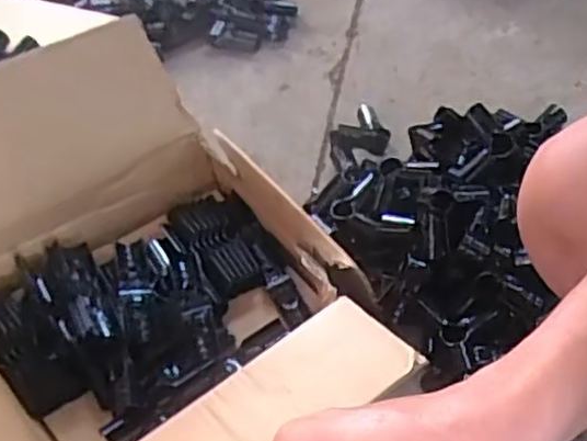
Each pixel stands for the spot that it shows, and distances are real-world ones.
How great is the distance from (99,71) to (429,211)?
387mm

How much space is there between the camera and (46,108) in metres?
0.883

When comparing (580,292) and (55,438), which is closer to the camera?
(580,292)

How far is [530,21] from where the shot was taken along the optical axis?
1.188 metres

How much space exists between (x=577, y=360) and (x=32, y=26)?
3.734 ft

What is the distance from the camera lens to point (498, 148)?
34.10 inches

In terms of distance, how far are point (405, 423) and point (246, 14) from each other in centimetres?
116.4

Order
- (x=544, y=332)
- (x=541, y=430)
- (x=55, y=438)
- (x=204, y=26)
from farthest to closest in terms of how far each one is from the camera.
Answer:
(x=204, y=26) → (x=55, y=438) → (x=544, y=332) → (x=541, y=430)

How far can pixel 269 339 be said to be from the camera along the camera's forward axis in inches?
33.04

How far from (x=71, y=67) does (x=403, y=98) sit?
1.543ft

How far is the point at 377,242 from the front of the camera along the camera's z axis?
2.914 feet

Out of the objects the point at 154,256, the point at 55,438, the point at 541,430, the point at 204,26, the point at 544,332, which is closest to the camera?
the point at 541,430

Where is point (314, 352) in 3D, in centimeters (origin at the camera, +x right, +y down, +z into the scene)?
(2.2, 12.8, 70.4)

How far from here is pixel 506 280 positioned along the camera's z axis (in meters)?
0.750

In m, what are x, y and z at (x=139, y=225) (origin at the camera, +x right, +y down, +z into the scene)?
(-0.173, 0.011, 0.961)

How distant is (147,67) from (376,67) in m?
0.403

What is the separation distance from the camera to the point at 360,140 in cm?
104.1

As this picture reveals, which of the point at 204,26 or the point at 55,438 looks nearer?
the point at 55,438

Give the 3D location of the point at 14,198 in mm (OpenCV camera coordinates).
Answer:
(-281, -17, 895)

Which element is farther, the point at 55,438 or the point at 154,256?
the point at 154,256

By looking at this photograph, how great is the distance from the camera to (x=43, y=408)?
2.726 feet

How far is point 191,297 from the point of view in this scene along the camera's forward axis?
0.853 meters

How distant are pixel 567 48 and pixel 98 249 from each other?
734 mm
